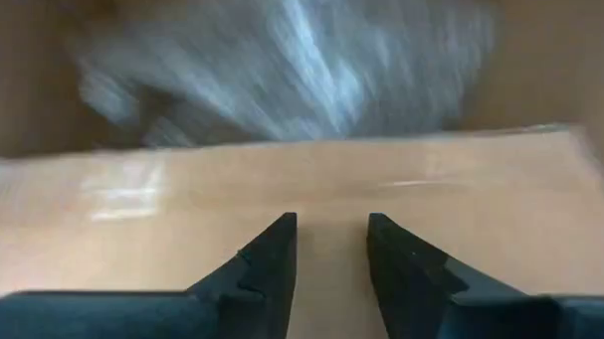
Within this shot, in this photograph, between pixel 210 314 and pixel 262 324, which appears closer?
pixel 210 314

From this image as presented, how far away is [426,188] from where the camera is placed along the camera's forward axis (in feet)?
0.41

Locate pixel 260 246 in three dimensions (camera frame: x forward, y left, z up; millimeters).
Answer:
(78, 10, -19)

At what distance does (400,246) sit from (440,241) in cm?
4.3

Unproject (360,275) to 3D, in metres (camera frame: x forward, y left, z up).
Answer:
(0.111, -0.020, -0.037)

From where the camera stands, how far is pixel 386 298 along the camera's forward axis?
8.6 cm

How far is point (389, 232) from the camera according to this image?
8.9 centimetres

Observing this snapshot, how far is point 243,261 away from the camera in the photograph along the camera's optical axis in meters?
0.07

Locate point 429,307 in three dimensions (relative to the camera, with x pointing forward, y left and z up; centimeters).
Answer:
(6.4, -2.5, -2.8)

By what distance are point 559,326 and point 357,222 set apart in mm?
84

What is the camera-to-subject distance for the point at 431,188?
125 mm

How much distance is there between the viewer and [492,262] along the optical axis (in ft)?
0.36

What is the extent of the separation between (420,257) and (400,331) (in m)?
0.02

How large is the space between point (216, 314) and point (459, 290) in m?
0.05

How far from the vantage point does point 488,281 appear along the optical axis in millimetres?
63

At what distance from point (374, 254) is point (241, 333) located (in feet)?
0.20

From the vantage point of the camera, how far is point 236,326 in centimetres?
4.0

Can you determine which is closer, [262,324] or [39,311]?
[39,311]

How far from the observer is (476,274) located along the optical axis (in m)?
0.07
